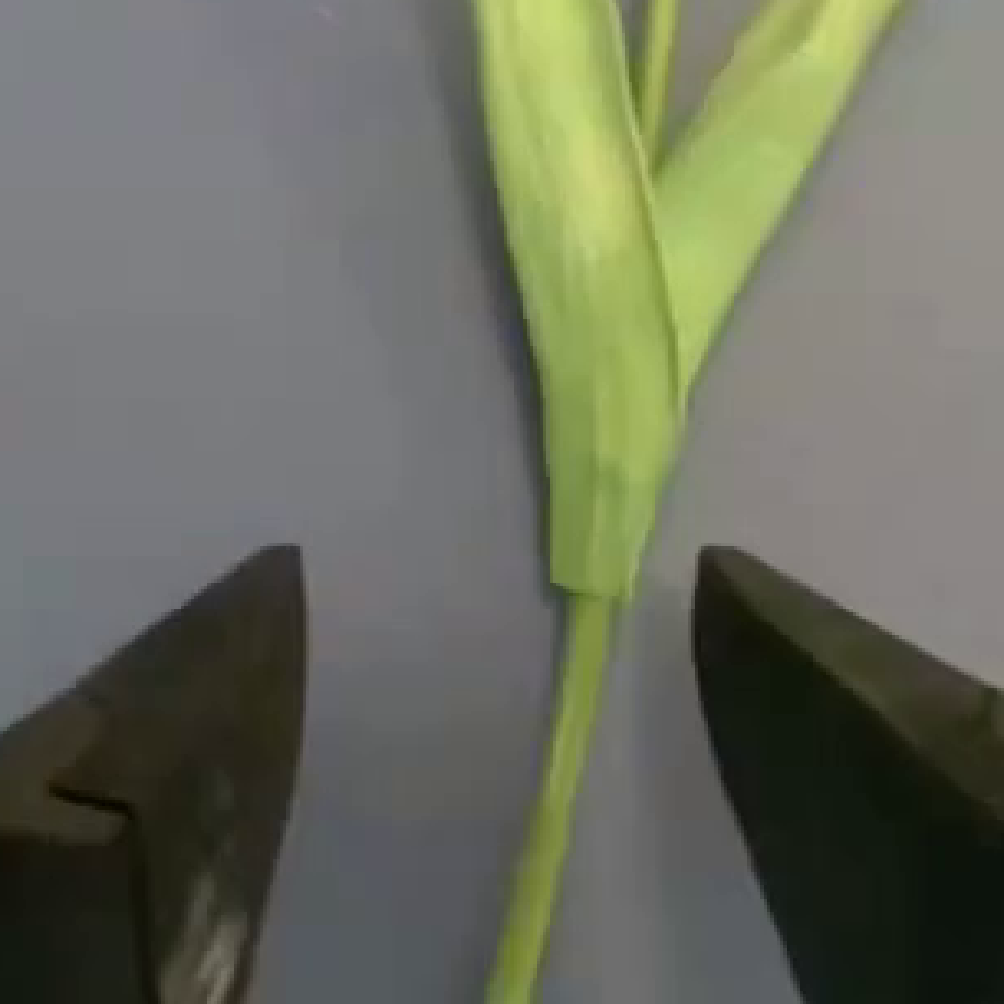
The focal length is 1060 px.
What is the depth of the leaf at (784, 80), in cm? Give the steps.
Actual size ≈ 1.4 cm
Edge pixels: (736, 52), (838, 113)
Apparent size = sqrt((838 - 736)^2 + (113 - 52)^2) = 119 px
Distance from the camera = focal length * actual size / apparent size = 1060 * 1.4 / 119 = 12.5 cm
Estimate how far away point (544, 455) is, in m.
0.127
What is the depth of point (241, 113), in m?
0.146
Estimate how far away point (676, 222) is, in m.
0.125
